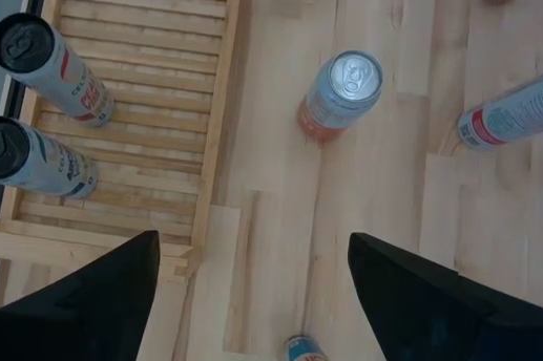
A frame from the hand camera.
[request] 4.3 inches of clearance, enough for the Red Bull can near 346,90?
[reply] yes
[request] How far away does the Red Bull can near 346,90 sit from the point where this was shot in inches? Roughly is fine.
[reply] About 13 inches from the camera.
